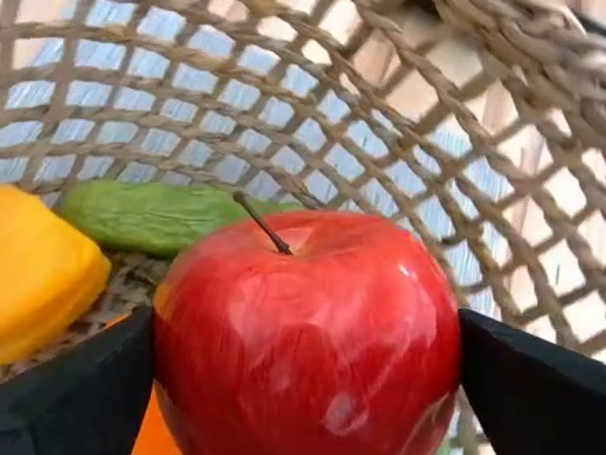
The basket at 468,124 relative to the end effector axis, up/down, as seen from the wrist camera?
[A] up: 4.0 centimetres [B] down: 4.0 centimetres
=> [A]
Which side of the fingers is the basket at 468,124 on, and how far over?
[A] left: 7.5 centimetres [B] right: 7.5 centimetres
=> [B]
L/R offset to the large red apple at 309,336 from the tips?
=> Left: 0.3 centimetres
